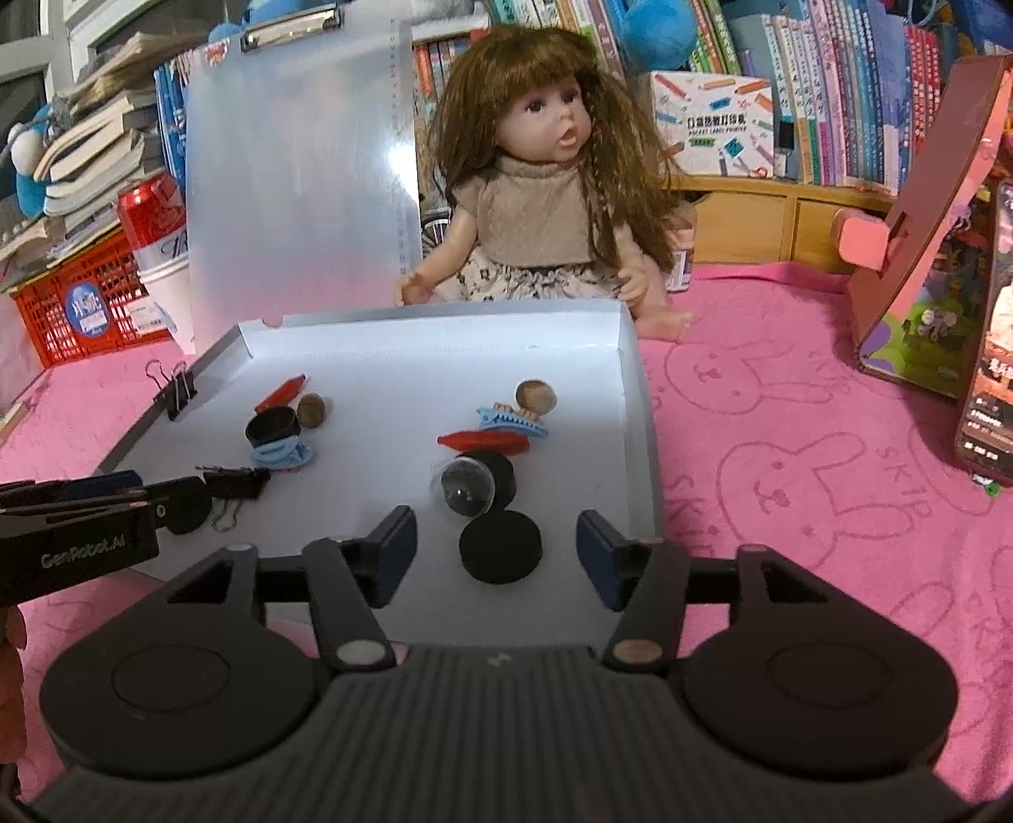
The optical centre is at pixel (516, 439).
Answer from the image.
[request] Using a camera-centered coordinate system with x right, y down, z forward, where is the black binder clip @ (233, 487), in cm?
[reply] (-14.0, 4.4, 21.6)
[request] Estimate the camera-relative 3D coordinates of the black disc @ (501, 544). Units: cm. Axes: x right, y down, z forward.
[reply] (0.0, 5.6, 18.4)
